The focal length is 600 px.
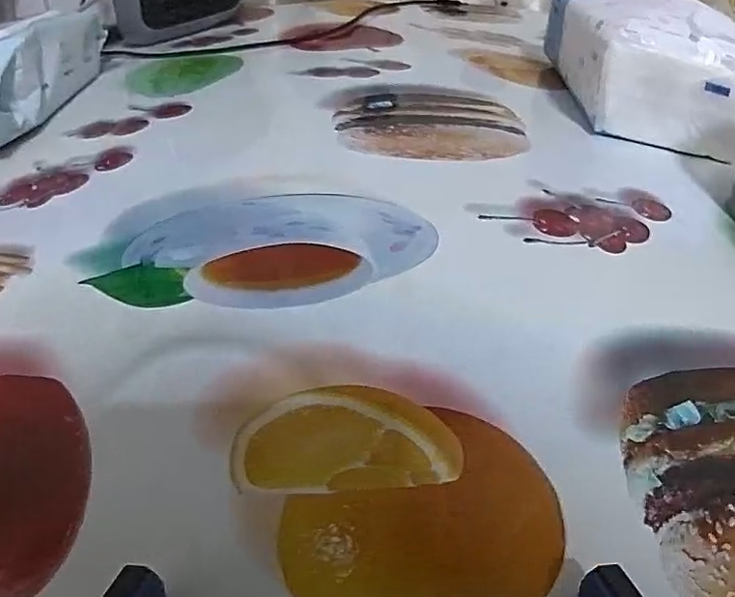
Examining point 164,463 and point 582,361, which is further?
point 582,361

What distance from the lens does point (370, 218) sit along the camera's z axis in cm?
21.5

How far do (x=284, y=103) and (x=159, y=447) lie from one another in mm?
219

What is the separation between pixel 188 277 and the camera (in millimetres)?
191

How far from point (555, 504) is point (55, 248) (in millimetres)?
198

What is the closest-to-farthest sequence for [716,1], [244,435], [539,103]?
[244,435], [539,103], [716,1]

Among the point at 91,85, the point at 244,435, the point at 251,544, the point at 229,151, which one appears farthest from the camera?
the point at 91,85

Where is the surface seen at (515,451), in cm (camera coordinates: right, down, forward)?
(3.6, 3.6, 13.7)

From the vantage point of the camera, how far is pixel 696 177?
0.260 meters

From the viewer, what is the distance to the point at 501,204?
225mm

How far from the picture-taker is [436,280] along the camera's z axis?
18.8 centimetres

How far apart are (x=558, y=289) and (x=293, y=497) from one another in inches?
4.28

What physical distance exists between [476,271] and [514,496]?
8.3 cm

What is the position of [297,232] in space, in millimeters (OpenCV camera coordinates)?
(-24, -24, 210)

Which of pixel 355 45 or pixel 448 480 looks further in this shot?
pixel 355 45

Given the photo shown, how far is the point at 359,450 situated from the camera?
0.453 feet

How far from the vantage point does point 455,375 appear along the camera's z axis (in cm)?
15.7

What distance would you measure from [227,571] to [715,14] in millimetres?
344

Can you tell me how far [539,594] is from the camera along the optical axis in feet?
0.357

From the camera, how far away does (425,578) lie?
0.113 metres

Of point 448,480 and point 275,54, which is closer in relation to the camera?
point 448,480

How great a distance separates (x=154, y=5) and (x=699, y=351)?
0.448 m

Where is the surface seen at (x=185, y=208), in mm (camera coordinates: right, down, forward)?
(-71, -37, 226)
